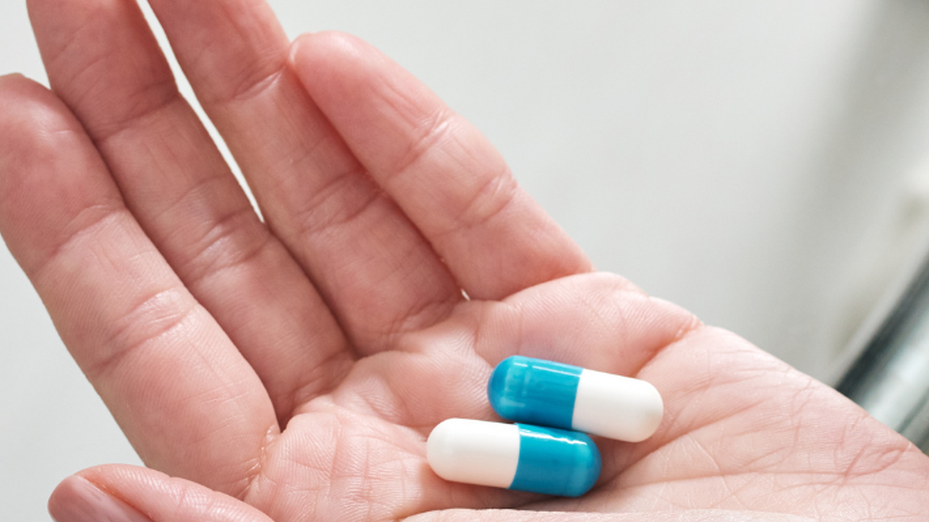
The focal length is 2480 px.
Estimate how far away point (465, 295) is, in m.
0.366
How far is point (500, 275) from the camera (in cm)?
36.1
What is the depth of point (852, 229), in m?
0.381
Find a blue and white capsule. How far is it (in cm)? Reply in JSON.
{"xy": [575, 398], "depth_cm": 34.1}
